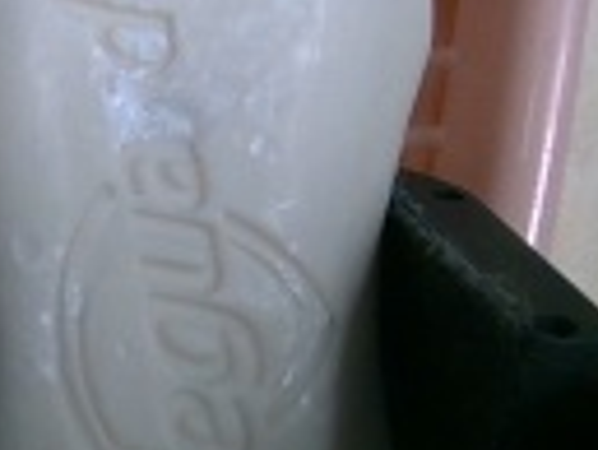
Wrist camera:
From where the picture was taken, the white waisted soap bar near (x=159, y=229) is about 7.2 centimeters away.
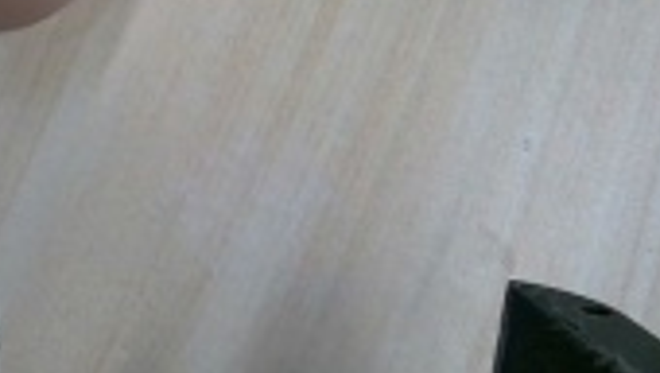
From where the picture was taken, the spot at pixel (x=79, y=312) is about 13.5 centimeters away.
